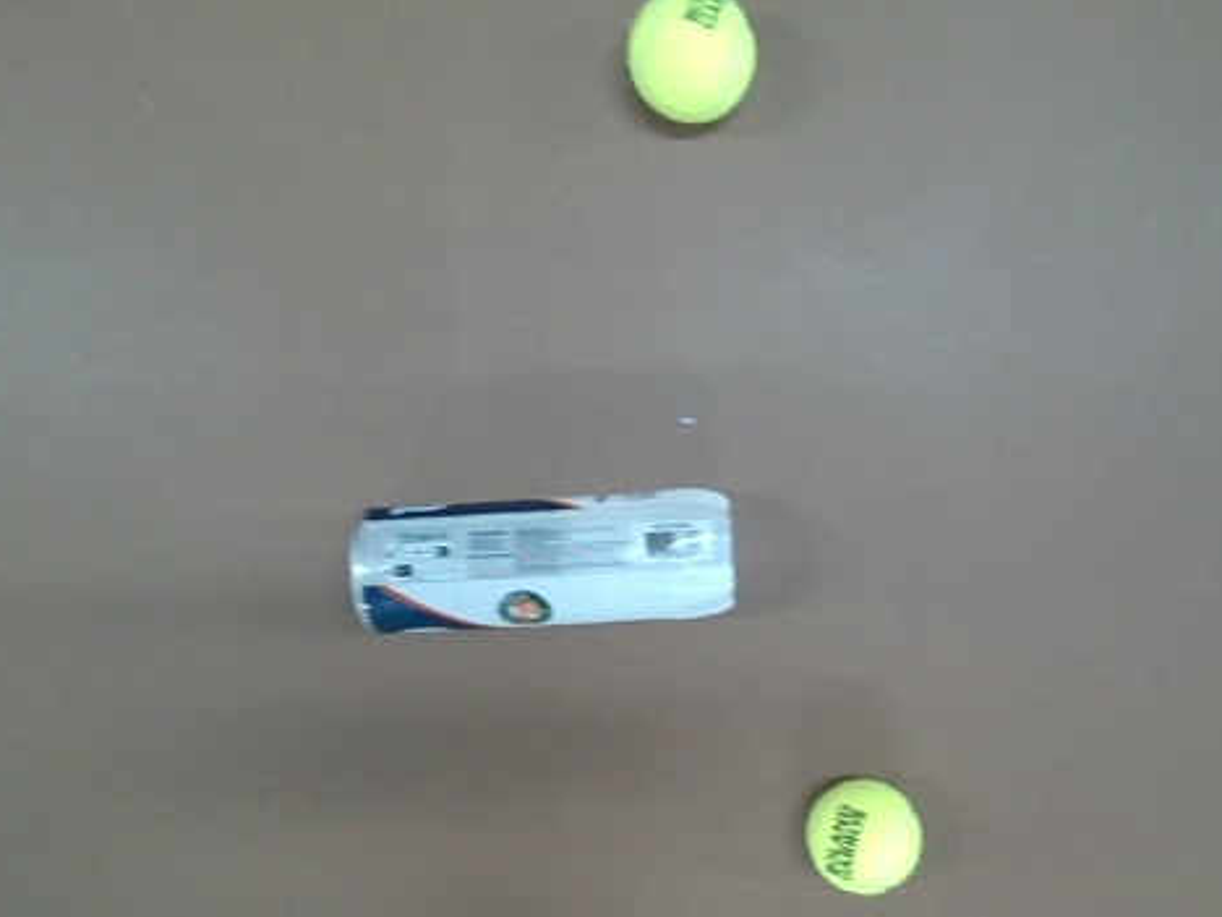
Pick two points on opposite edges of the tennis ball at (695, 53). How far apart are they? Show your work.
Actual size ≈ 6.9 cm
Endpoints: (627, 53), (755, 53)
Size in pixels = 755 - 627 = 128 px
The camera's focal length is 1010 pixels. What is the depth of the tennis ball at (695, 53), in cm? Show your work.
Distance from the camera = focal length × actual size / size in pixels = 1010 × 6.9 / 128 = 54.4 cm
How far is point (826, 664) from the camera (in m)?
0.638
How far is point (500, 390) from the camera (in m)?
0.613
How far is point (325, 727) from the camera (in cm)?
64.9
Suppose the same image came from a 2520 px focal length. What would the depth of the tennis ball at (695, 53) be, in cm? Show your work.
Distance from the camera = focal length × actual size / size in pixels = 2520 × 6.9 / 128 = 135.8 cm
